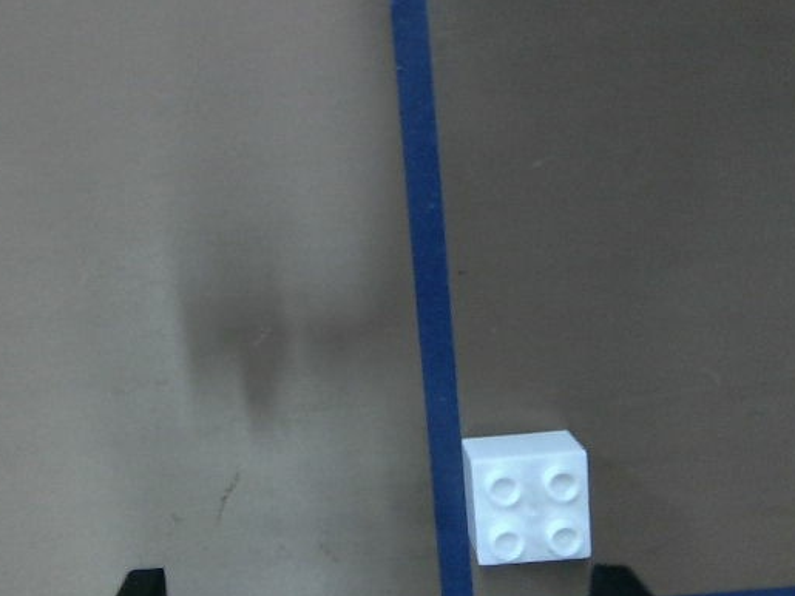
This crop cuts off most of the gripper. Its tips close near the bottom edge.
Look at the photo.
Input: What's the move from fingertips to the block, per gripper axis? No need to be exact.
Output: 44 millimeters to the right, 8 millimeters up, 42 millimeters forward
